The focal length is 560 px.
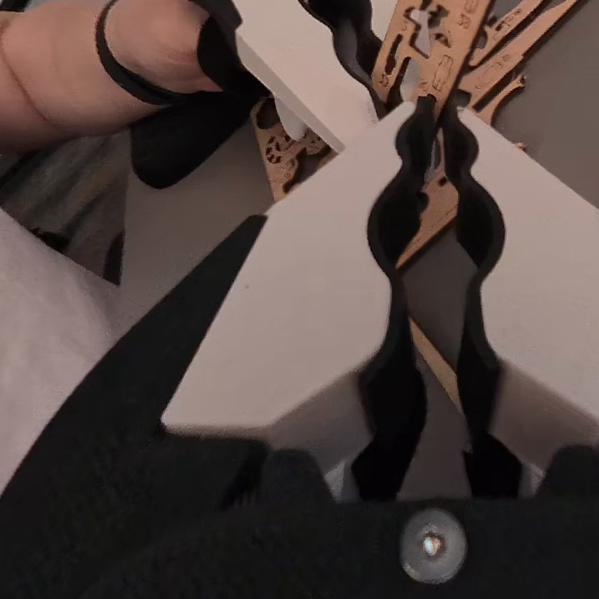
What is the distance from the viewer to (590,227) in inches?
3.30

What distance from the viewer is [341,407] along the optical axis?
7.4 centimetres

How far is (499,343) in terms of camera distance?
0.073m

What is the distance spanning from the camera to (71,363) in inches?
13.13

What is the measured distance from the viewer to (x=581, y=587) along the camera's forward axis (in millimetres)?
51

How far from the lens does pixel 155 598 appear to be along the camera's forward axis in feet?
0.194

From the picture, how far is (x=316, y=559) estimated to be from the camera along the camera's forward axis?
58 mm
